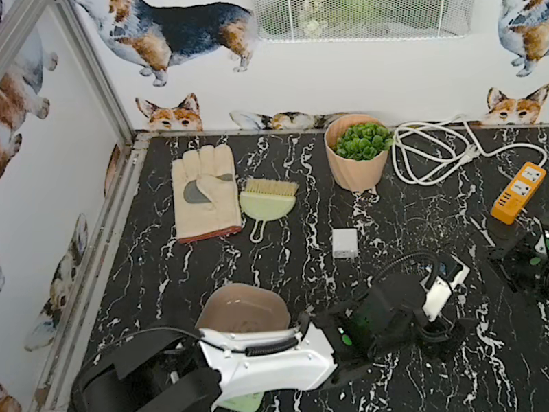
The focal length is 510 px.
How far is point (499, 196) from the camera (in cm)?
108.1
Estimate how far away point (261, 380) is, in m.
0.53
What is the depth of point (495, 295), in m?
0.96
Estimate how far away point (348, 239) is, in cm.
102.9
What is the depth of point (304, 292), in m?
0.97
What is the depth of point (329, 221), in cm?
107.6
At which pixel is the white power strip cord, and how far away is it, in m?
(423, 154), 1.151 m
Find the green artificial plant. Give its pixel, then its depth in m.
(362, 140), 1.027 m
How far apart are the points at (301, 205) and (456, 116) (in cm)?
44.9
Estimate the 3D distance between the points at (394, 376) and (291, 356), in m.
0.38
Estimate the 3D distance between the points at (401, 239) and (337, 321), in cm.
40.9
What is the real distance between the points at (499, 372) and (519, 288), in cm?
21.8
